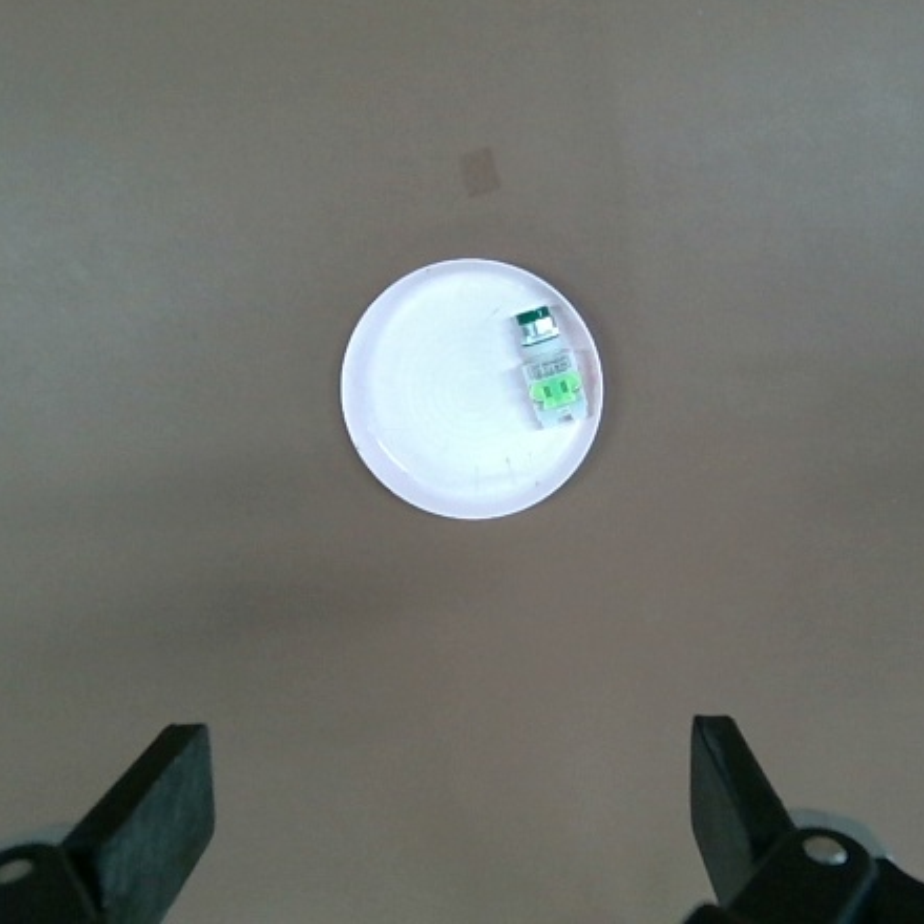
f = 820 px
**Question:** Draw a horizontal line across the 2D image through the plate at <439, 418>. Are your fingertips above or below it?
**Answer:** Below.

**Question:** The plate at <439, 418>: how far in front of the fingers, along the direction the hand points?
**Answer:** 0.428 m.

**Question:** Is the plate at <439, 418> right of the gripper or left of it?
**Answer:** Left.

